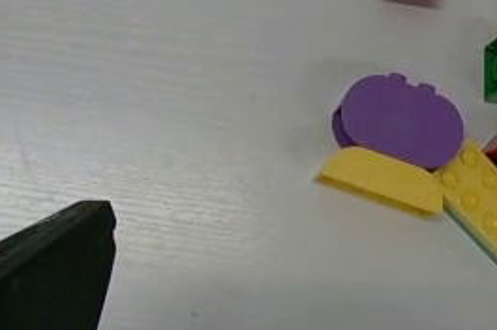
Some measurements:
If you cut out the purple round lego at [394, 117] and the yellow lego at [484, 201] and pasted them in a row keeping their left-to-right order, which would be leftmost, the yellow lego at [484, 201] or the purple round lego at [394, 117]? the purple round lego
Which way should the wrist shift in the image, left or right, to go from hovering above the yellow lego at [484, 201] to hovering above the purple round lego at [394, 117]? left
